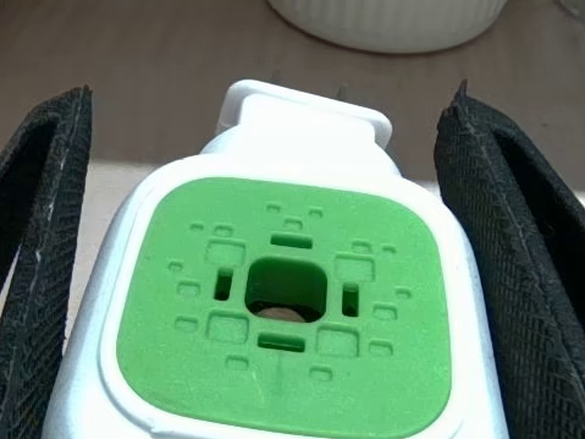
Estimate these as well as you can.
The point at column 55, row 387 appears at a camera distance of 0.082 meters.
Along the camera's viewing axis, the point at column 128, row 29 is 0.277 meters out.
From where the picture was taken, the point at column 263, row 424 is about 0.076 meters away.
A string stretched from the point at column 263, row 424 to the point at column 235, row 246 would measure 0.021 meters.
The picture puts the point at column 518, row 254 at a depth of 0.092 meters.
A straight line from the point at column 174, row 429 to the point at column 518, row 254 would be 0.043 meters long.
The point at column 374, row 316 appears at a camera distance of 0.086 meters.
